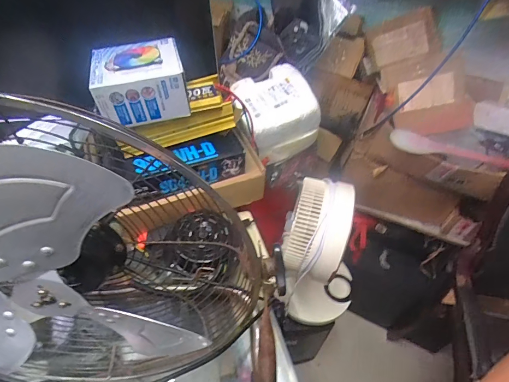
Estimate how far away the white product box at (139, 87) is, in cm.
53.9
